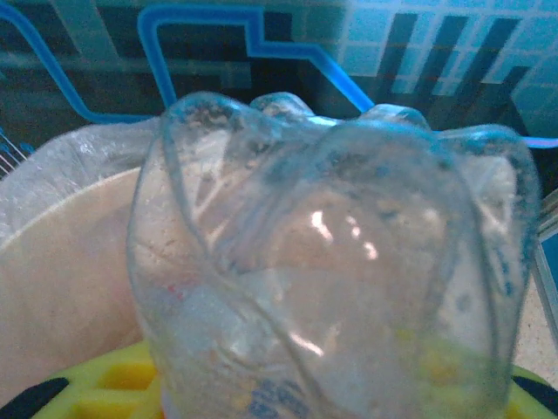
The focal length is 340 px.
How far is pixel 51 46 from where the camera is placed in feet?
1.110

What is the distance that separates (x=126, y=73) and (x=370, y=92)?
26.1 centimetres

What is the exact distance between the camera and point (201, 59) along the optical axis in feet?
1.122

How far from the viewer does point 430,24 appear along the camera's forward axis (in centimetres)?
29.6

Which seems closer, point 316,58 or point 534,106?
point 316,58

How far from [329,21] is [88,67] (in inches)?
9.97

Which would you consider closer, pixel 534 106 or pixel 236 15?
pixel 236 15

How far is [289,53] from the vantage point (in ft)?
1.083

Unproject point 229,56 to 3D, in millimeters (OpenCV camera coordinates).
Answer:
(-50, -155, 337)

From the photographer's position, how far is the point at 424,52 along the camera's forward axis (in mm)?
319

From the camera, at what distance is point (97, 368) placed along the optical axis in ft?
0.215

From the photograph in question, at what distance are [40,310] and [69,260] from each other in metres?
0.036

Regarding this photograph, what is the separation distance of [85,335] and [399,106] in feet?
1.227

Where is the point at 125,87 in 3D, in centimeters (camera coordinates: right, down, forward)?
(-17.4, -14.0, 37.9)

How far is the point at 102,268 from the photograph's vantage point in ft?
0.812

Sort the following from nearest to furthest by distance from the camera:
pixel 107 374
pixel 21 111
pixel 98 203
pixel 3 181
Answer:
pixel 107 374
pixel 3 181
pixel 98 203
pixel 21 111

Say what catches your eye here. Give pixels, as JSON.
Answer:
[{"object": "held bottle", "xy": [331, 262]}]

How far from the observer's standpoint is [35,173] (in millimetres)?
182
